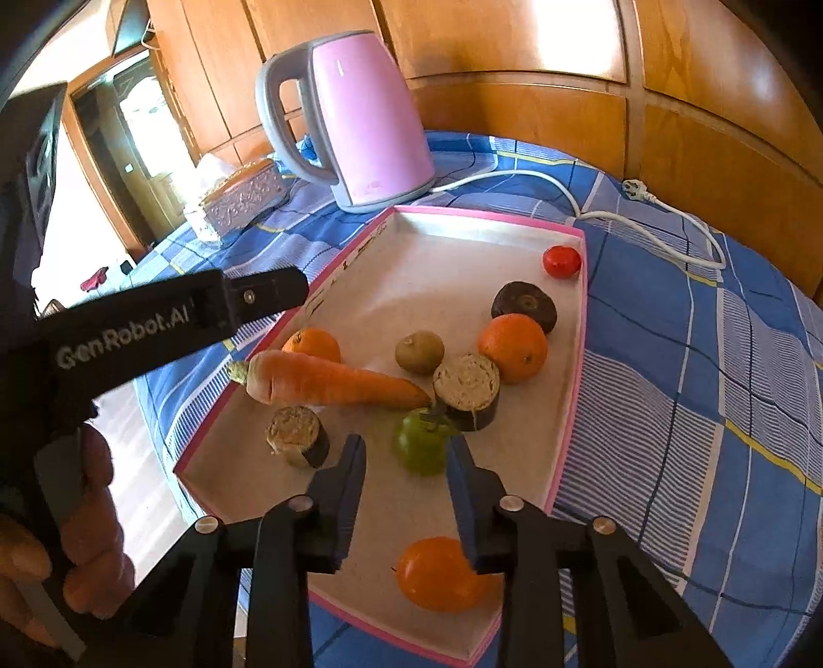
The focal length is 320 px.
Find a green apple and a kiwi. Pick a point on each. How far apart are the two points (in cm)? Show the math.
Green apple: at (419, 447), depth ≈ 13.9 cm
Kiwi: at (419, 352), depth ≈ 18.0 cm
Offset in the image plane ≈ 4.4 cm
Depth offset = 18.0 − 13.9 = 4.1 cm
Straight-line distance = √(offset in the image plane² + depth offset²) = √(4.4² + 4.1²) = 6.0 cm
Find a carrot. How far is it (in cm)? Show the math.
Position in the image: (335, 383)
Opposite edges: (246, 377), (410, 381)
Span in pixels = √((410 − 246)² + (381 − 377)²) = 164 px
Actual span ≈ 8.8 cm
Depth = focal length × actual span ÷ span in pixels = 320 × 8.8 ÷ 164 = 17.2 cm
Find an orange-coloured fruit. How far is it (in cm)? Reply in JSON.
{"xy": [443, 573], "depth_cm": 10.0}
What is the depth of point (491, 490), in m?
0.082
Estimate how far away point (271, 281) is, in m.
0.113
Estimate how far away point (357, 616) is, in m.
0.095
